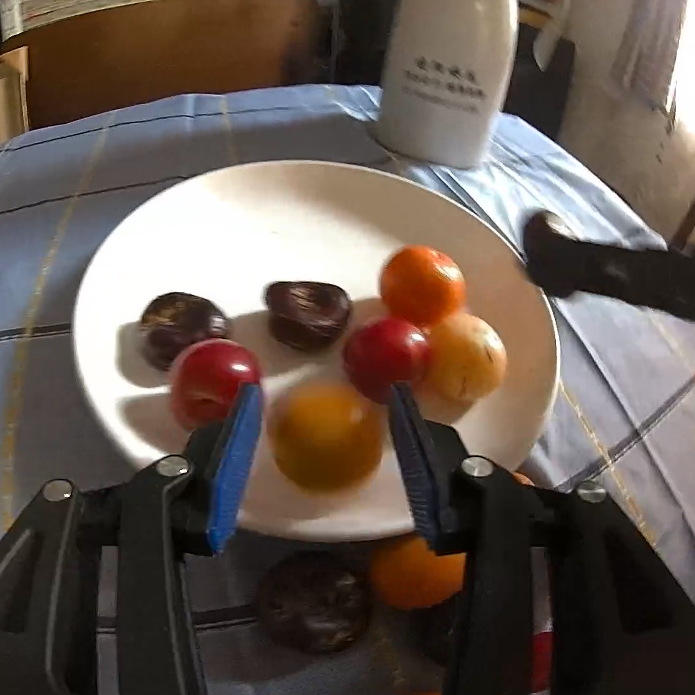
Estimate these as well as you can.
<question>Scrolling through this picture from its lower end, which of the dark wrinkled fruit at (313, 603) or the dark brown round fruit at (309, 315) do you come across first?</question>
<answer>The dark wrinkled fruit</answer>
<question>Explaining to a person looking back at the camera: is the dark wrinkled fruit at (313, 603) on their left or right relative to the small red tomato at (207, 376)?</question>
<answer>Left</answer>
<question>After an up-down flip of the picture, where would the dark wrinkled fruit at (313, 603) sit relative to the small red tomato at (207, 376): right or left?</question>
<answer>Right</answer>
